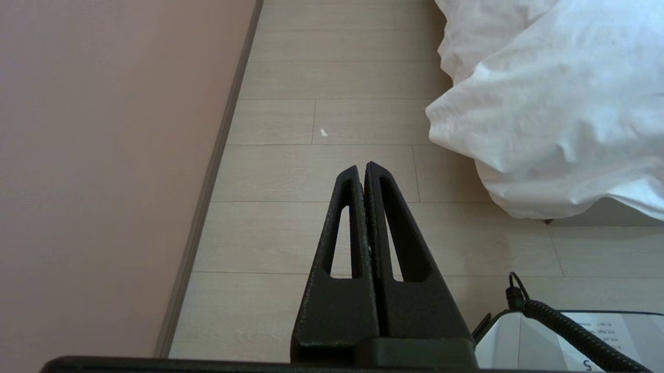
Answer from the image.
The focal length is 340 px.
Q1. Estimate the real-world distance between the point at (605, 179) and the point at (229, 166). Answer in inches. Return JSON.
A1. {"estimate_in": 32.8}

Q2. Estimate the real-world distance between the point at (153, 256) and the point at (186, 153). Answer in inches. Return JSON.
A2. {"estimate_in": 9.9}

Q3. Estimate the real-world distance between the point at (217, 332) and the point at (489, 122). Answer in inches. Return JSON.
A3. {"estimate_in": 26.6}

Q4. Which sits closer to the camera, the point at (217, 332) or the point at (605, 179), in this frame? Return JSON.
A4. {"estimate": "point at (605, 179)"}

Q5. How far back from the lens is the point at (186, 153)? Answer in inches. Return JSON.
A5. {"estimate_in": 31.3}

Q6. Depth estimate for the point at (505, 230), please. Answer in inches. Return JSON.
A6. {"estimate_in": 32.5}

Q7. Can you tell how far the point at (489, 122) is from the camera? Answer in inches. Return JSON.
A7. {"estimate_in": 20.1}

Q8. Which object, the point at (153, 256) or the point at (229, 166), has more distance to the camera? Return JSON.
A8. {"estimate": "point at (229, 166)"}

